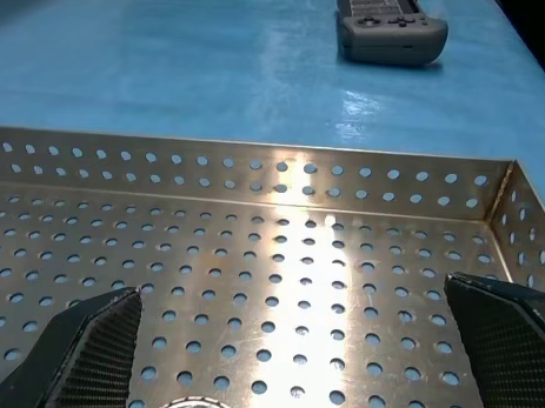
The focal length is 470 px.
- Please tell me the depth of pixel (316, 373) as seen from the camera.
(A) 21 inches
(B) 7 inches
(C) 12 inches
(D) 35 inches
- B
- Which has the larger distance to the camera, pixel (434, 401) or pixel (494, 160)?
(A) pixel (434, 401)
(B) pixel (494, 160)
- B
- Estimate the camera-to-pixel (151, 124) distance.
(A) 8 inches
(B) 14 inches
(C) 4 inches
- B
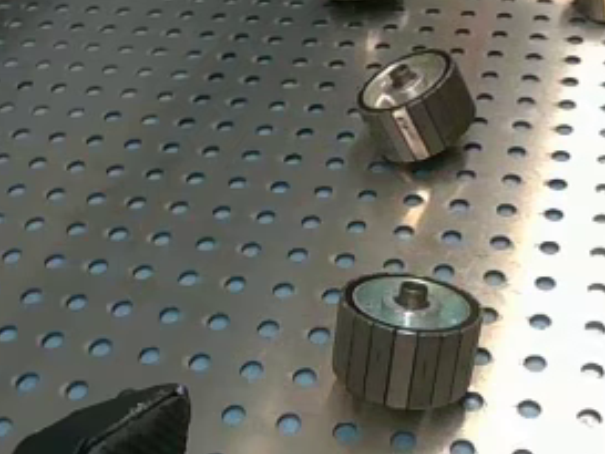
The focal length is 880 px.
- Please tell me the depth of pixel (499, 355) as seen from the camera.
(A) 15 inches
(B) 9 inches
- B
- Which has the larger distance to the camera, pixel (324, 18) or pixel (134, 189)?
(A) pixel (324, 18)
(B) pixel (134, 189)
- A
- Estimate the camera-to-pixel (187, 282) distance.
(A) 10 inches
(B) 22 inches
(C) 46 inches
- A
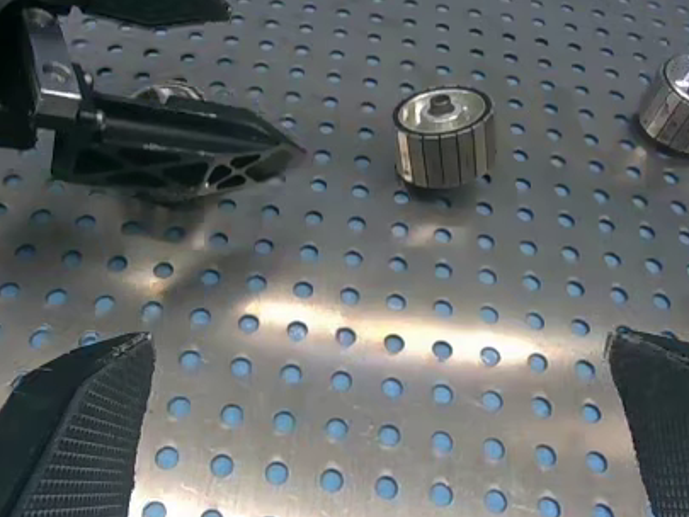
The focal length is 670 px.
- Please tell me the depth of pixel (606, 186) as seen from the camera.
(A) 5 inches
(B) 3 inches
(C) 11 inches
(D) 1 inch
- C
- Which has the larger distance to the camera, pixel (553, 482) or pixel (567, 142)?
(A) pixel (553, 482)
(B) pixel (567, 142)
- B
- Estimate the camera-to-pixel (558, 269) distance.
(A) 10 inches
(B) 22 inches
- A
